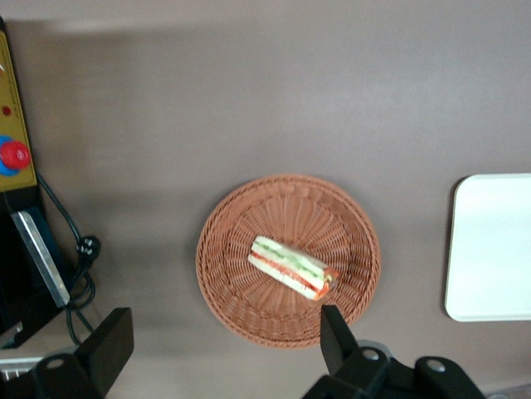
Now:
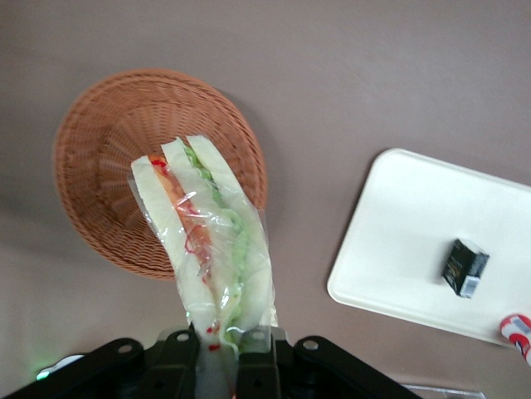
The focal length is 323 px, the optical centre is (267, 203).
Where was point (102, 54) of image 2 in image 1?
[210, 176]
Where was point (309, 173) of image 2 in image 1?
[402, 217]
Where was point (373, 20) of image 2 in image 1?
[420, 84]
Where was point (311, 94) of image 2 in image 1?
[386, 155]
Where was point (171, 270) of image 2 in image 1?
[312, 337]
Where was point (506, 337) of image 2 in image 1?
out of view
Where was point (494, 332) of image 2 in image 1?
out of view
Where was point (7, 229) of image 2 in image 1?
[155, 340]
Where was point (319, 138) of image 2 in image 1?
[402, 187]
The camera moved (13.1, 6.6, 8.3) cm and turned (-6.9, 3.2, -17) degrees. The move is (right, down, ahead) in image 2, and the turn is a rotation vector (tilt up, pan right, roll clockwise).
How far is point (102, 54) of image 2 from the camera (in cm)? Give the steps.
In image 1: (210, 176)
Lens distortion: small
Corrected for the turn = (210, 176) rotated by (6.9, -3.2, 17) degrees = (207, 117)
Parallax in x = 207 - 102 = 105 px
Pixels from centre = 207 - 267 = -60 px
Depth = (focal length * move right - pixels from centre * move ahead) / parallax = (323 * 13.1 - (-60) * 8.3) / 105 = (4231.3 - (-498)) / 105 = 4729.3 / 105 = 45.0 cm
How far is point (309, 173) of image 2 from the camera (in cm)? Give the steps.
In image 1: (402, 217)
Lens distortion: small
Corrected for the turn = (402, 217) rotated by (6.9, -3.2, 17) degrees = (377, 214)
Parallax in x = 377 - 309 = 68 px
Pixels from centre = 377 - 267 = 110 px
Depth = (focal length * move right - pixels from centre * move ahead) / parallax = (323 * 13.1 - 110 * 8.3) / 68 = (4231.3 - 913) / 68 = 3318.3 / 68 = 48.8 cm
